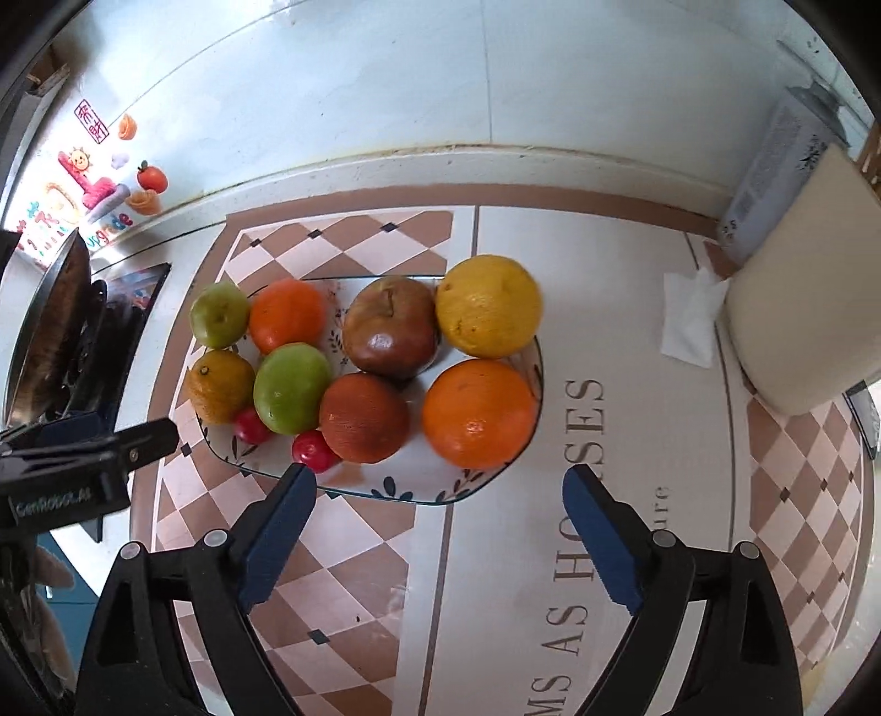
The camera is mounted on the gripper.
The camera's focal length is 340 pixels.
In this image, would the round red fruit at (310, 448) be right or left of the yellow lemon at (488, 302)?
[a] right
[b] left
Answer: [b] left
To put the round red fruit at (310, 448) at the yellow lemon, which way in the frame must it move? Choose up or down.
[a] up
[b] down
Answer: [a] up
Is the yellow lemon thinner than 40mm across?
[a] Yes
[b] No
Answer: [b] No
